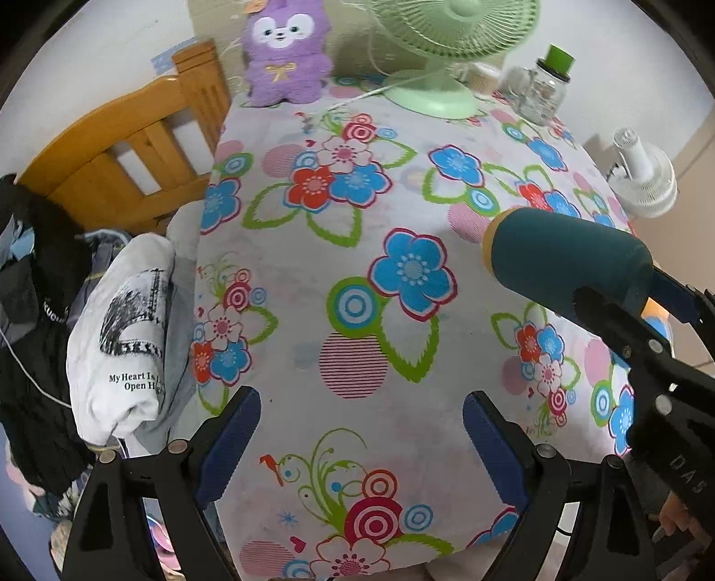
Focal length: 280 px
the surface at x=256, y=386 range from camera (cm): 22
more remote of the surface at x=149, y=344 and the surface at x=533, y=395: surface at x=149, y=344
the surface at x=293, y=406 to the surface at x=533, y=395 straight line (cm): 23
depth to the surface at x=470, y=110 (cm): 38
depth at the surface at x=311, y=515 (cm): 18
depth at the surface at x=293, y=406 (cm): 21
the surface at x=521, y=199 depth value (cm): 31
